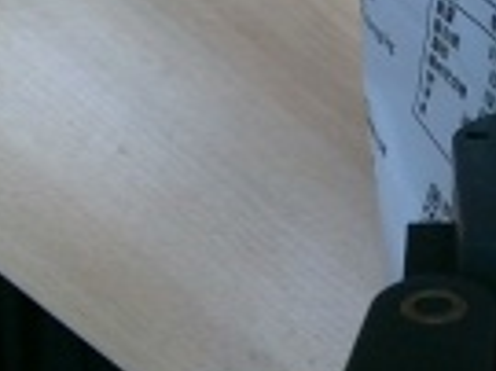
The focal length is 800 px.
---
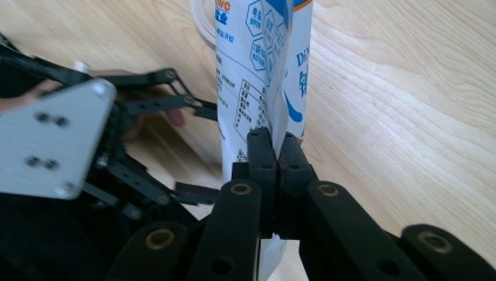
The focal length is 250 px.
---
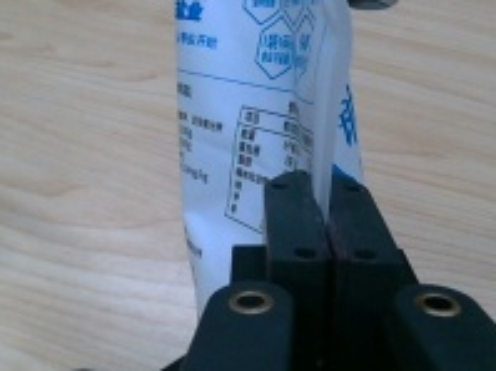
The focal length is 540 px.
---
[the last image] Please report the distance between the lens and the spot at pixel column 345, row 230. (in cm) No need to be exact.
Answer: It's roughly 9 cm from the lens.
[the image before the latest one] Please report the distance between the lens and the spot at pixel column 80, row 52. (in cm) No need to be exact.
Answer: 27 cm or so.
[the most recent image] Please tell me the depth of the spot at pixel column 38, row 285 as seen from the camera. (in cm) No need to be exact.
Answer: Its depth is about 24 cm.
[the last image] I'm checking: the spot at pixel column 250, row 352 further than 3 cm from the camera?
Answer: Yes
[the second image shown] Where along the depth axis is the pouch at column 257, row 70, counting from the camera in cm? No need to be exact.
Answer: Somewhere near 13 cm.
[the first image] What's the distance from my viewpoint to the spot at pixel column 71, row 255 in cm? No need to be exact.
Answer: Close to 26 cm.
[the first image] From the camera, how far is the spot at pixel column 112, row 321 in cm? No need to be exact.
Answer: It's roughly 25 cm from the lens.
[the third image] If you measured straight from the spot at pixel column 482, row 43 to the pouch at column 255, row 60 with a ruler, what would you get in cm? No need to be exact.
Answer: Just about 28 cm.
